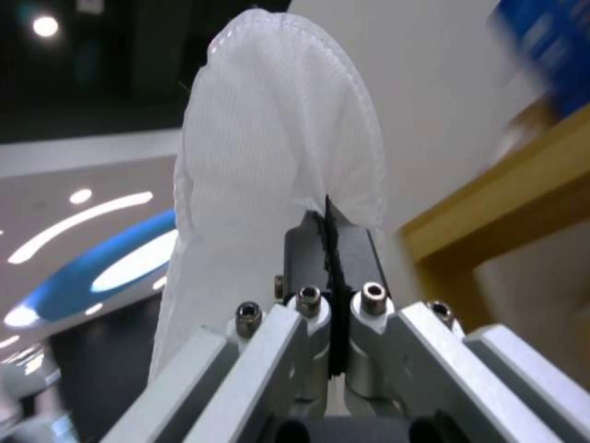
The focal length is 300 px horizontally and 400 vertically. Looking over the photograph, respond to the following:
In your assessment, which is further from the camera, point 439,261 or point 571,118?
point 439,261

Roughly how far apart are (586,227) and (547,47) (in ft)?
1.927

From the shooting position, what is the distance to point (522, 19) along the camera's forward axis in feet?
2.524

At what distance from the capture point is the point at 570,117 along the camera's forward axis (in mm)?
689

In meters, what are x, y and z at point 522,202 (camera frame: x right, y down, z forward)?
(0.597, -0.039, 0.780)

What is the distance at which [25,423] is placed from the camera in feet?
4.141

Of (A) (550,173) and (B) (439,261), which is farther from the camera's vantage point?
(B) (439,261)

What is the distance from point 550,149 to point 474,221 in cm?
22.4

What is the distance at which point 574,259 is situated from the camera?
1064 mm

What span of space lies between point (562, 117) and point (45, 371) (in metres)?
2.127

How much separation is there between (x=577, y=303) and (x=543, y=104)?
63.6cm

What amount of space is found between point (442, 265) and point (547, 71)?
0.555 m

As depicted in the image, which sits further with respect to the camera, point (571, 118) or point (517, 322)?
point (517, 322)

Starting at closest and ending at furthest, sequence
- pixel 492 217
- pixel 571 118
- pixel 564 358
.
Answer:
pixel 571 118
pixel 492 217
pixel 564 358

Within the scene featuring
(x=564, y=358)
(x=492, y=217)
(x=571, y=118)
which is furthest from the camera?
(x=564, y=358)

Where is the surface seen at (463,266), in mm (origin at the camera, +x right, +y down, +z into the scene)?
(668, 134, 1188)

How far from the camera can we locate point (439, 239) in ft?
3.178

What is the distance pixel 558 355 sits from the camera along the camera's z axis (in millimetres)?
1129

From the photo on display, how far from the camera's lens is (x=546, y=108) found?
2.604ft

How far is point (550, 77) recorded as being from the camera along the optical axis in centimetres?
74.8

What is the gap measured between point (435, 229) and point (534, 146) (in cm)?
31.4

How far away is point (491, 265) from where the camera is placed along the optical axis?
1.276m

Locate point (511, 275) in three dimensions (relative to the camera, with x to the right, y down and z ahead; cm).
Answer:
(88.9, 16.6, 122.6)
